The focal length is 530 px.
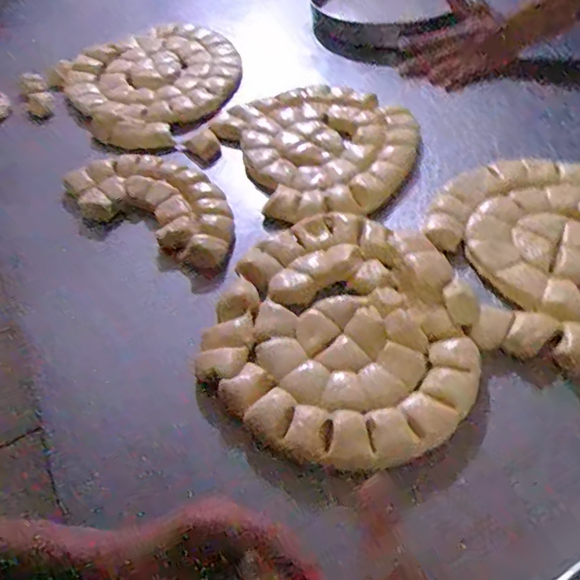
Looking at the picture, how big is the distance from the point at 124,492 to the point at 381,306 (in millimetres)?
305

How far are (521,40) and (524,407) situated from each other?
623 mm

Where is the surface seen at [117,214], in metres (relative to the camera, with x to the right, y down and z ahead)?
(-0.234, -0.103, 0.726)

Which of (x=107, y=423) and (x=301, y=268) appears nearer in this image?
(x=107, y=423)

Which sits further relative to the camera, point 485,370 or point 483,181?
point 483,181

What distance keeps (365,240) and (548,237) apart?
206 mm

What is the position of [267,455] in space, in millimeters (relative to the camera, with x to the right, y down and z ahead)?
(-20, 148, 477)

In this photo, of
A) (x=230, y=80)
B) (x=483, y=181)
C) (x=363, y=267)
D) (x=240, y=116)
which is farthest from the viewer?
(x=230, y=80)

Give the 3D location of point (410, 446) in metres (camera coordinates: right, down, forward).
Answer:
(0.106, 0.138, 0.473)

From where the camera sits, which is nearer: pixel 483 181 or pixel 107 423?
pixel 107 423

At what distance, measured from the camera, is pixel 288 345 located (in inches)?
21.53

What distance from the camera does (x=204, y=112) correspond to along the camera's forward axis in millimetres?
854

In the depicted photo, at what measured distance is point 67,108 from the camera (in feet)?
3.031

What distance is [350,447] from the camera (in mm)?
475

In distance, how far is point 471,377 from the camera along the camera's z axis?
0.505 metres

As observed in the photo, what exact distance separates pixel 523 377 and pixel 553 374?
30mm

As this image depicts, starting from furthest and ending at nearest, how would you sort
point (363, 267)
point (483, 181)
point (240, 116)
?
point (240, 116) → point (483, 181) → point (363, 267)

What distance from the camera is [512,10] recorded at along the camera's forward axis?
85.8 cm

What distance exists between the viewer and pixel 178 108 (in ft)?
2.919

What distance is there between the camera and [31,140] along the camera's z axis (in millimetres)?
904

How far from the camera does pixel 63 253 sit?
70.6 cm

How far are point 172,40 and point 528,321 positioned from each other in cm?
81.9

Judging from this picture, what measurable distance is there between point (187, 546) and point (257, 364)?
0.579ft
